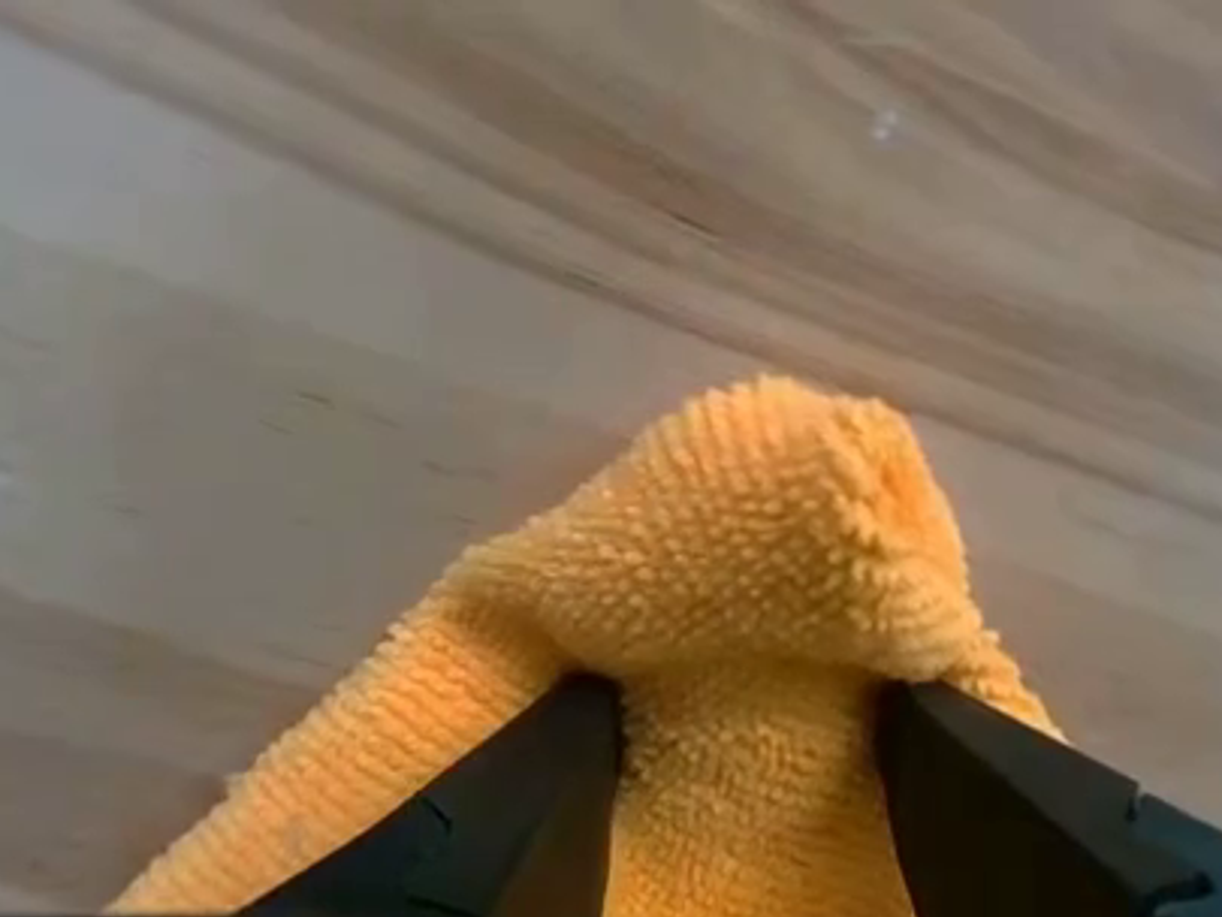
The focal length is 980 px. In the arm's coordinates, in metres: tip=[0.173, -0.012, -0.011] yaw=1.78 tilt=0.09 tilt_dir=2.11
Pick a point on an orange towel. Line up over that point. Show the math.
Orange towel: pixel (722, 604)
Going straight down, the gripper lands at: (758, 711)
Error right in the image ≈ -0.006 m
Error up in the image ≈ 0.017 m
Image right, in the arm's axes = (cos(yaw), sin(yaw)) = (cos(1.78), sin(1.78)) = (-0.208, 0.978)
Image up, in the arm's axes = (-sin(yaw), cos(yaw)) = (-0.978, -0.208)
Move = error right * image right + error up * image up = -0.006 * (-0.208, 0.978) + 0.017 * (-0.978, -0.208) = (-0.015, -0.009) m
New position = tip + move = (0.173, -0.012) + (-0.015, -0.009) = (0.158, -0.021) m
Length of the move = sqrt((-0.015)^2 + (-0.009)^2) = 0.017 m
Lined up to begin with (within 0.02 m)? 0.017 < 0.02, so yes
